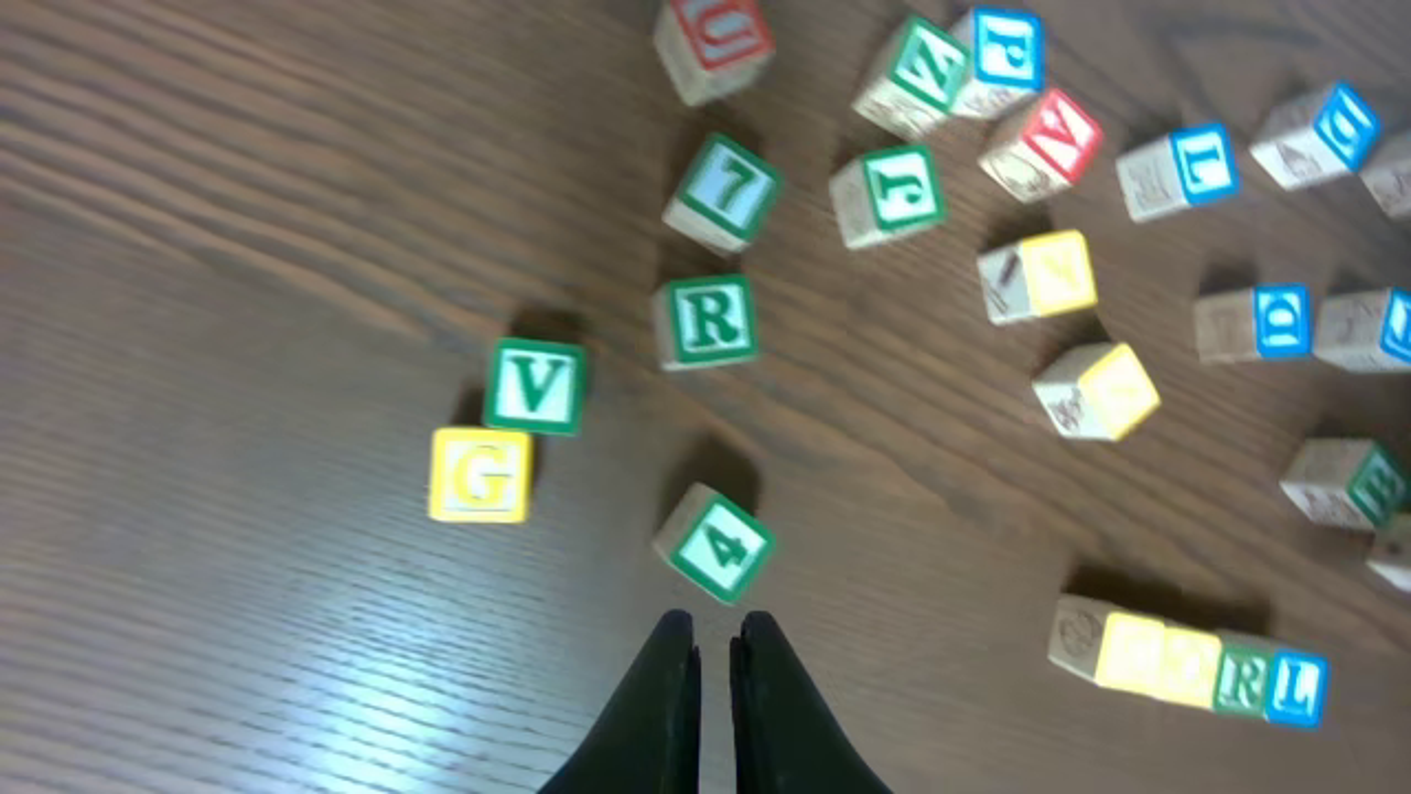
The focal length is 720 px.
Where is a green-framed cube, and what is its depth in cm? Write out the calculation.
Position in the image: (536, 393)
Endpoints: (489, 381), (585, 392)
Span in the image = sqrt((585 - 489)^2 + (392 - 381)^2) = 97 px
Real span: about 3.2 cm
Depth = focal length * real span / span in the image = 720 * 3.2 / 97 = 23.8 cm
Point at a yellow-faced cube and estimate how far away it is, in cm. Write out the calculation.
Position in the image: (481, 459)
Endpoints: (431, 475), (530, 475)
Span in the image = 530 - 431 = 99 px
Real span: about 3.2 cm
Depth = focal length * real span / span in the image = 720 * 3.2 / 99 = 23.3 cm
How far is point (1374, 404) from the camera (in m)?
0.366
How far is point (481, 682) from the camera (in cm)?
26.5
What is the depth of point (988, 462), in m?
0.314
